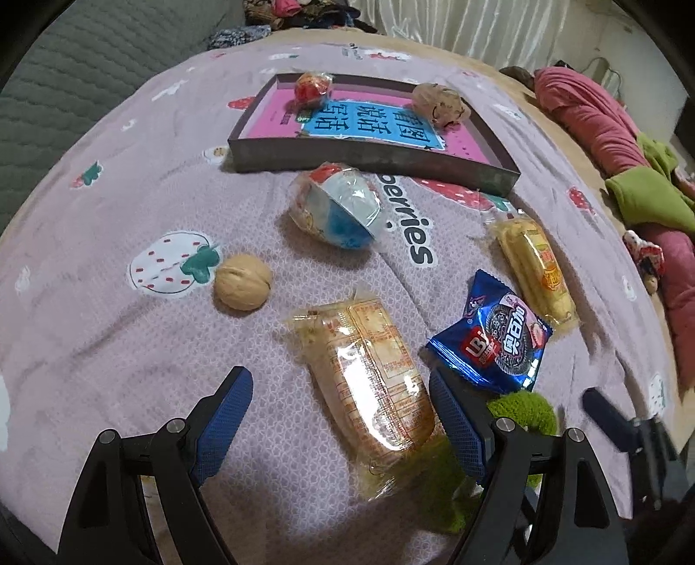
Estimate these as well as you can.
1. What's the distance to the red wrapped ball located at (312, 88) from the camera position? Answer in a sentence.
The distance between the lens and the red wrapped ball located at (312, 88) is 254 millimetres.
2. Of the two, the surface at (223, 82) and the surface at (242, 483), which one is farther back? Answer in a sentence.
Of the pair the surface at (223, 82) and the surface at (242, 483), the one farther out is the surface at (223, 82).
3. The surface at (429, 226) is less than 400 millimetres from camera, true?
Yes
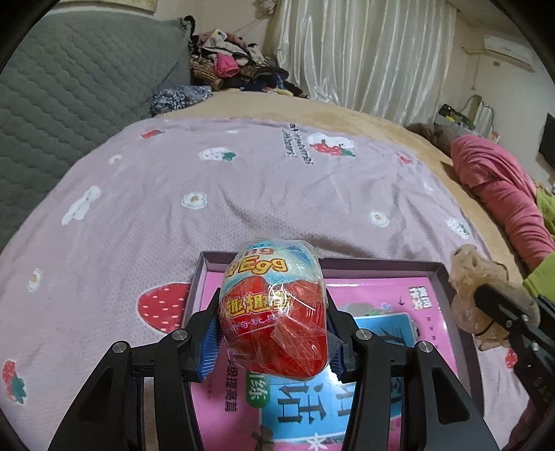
4. What's the distance to the shallow purple box located at (443, 277) from the camera position? Answer in a sentence.
The distance between the lens and the shallow purple box located at (443, 277) is 219 millimetres.
5. Of the two, the strawberry-print sheet located at (242, 180) and the wrapped toy egg located at (273, 308), which one is farther back? Answer in a sentence.
Of the pair the strawberry-print sheet located at (242, 180) and the wrapped toy egg located at (273, 308), the one farther out is the strawberry-print sheet.
6. The pink workbook located at (377, 291) is less than 400 millimetres from camera, true?
Yes
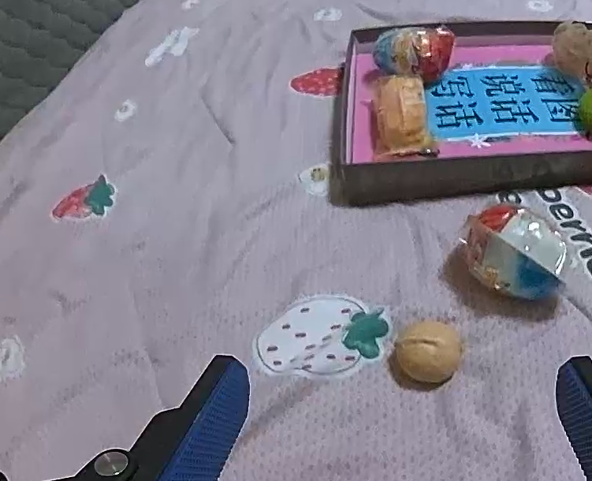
7. What's the distance to the surface at (298, 303) from the camera position? Answer in a sentence.
The distance between the lens and the surface at (298, 303) is 296 millimetres.
8. Of the two, the walnut located at (427, 352) and the shallow tray located at (522, 170), which one is farther back? Answer in a sentence.
Of the pair the walnut located at (427, 352) and the shallow tray located at (522, 170), the one farther out is the shallow tray.
9. The capsule egg located at (515, 251) is less than 420 millimetres from camera, true?
Yes
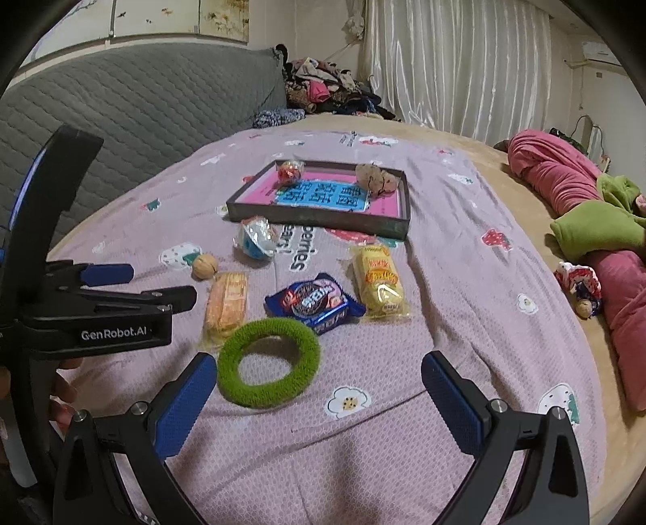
10. What's the distance to the surface at (111, 235) from the camera position? Answer in a sentence.
The distance between the lens and the surface at (111, 235) is 363 millimetres.
11. Of the two, the surface at (189, 163) and the dark tray located at (319, 220), which one is farther back? Answer in a sentence.
Of the pair the surface at (189, 163) and the dark tray located at (319, 220), the one farther out is the surface at (189, 163).
12. The surface at (394, 270) is less than 100 millimetres from camera, true?
No
